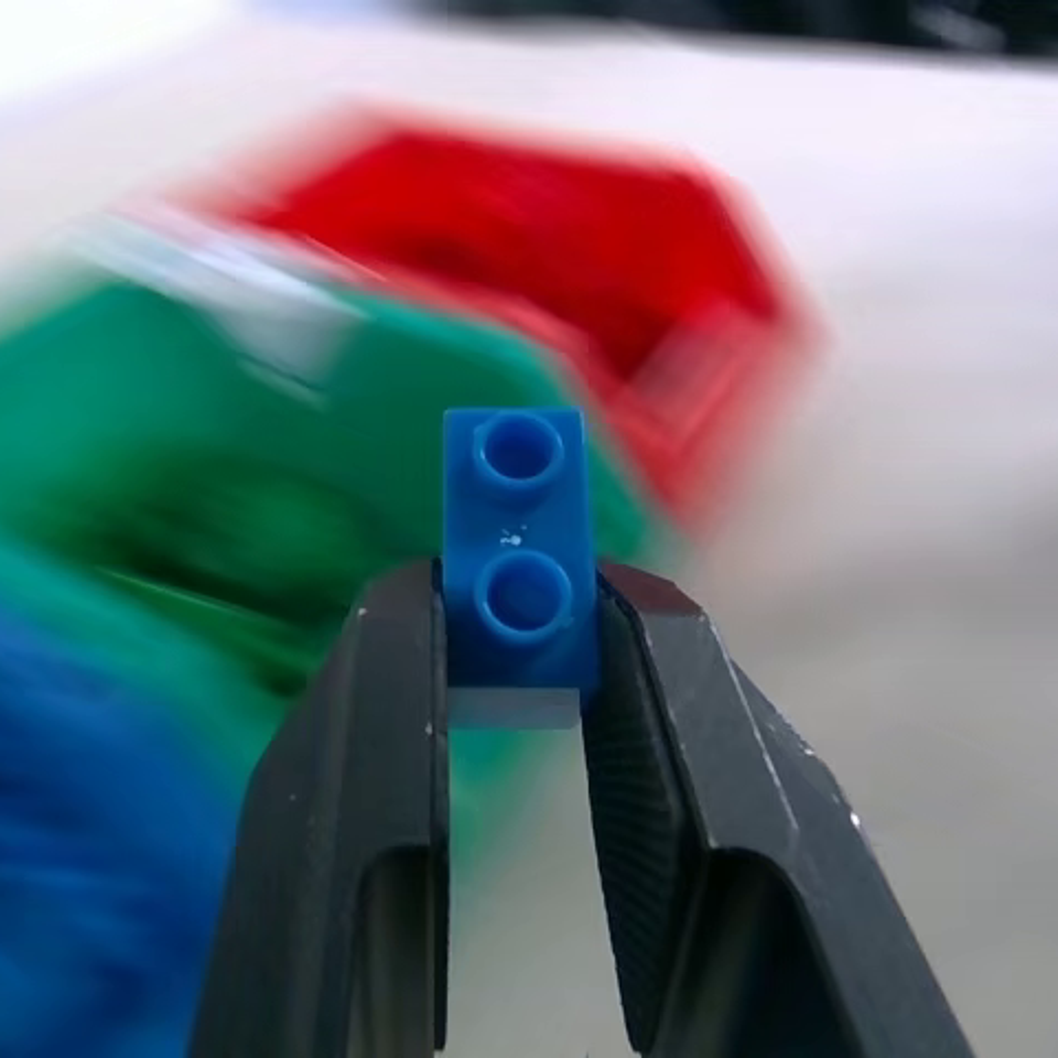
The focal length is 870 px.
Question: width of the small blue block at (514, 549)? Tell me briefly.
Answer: Width-wise, the small blue block at (514, 549) comes in at 1.5cm.

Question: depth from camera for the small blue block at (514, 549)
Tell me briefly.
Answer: Along the camera's viewing axis, the small blue block at (514, 549) is 8.7cm out.

